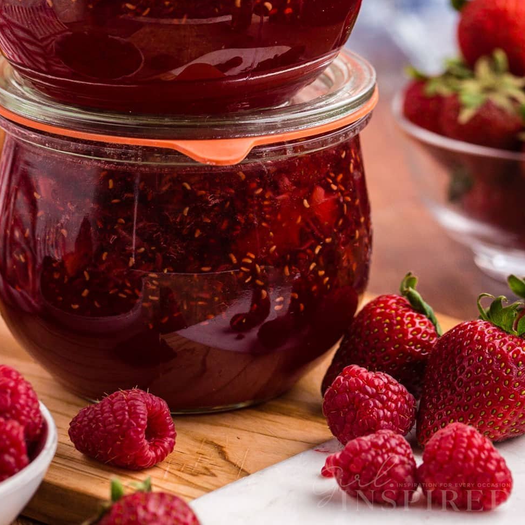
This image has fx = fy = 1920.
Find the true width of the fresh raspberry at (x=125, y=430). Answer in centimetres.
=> 1.7 cm
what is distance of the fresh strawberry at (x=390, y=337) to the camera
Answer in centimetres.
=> 45.9 cm
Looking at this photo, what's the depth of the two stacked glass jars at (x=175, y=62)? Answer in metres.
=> 0.422 m
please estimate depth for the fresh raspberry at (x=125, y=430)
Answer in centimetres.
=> 42.5 cm
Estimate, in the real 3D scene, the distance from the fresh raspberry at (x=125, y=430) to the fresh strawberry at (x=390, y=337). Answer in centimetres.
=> 7.2 cm
